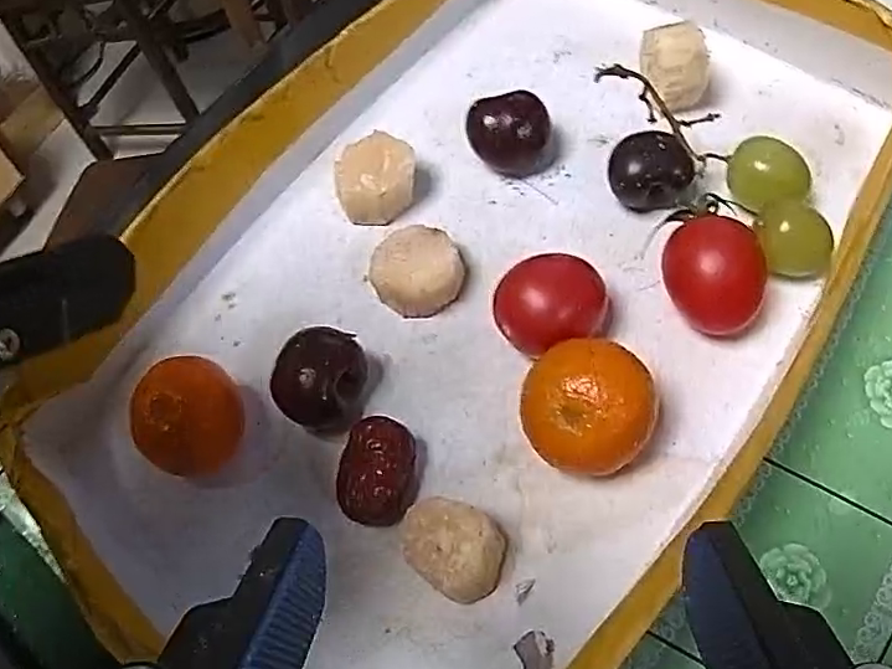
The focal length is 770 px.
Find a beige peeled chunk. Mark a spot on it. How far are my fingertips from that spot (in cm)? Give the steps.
Where the fingertips would meet: at (505, 547), depth ~ 12.9 cm
Beige peeled chunk: at (454, 544), depth ~ 18.3 cm
Forward = object depth - fingertip depth = 18.3 - 12.9 = 5.4 cm
Right of the fingertips ~ -1.2 cm
Down from the fingertips ~ 1.5 cm
Total distance = sqrt(forward**2 + right**2 + down**2) = sqrt(5.4**2 + (-1.2)**2 + 1.5**2) = 5.7 cm
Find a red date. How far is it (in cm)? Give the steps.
Location: (379, 459)
Edges: (368, 523), (389, 418)
Apparent size = sqrt((389 - 368)**2 + (523 - 418)**2) = 107 px
True size ~ 3.0 cm
Depth = focal length * true size / apparent size = 770 * 3.0 / 107 = 21.6 cm
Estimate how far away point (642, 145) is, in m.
0.236
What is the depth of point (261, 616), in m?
0.087
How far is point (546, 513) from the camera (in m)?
0.203
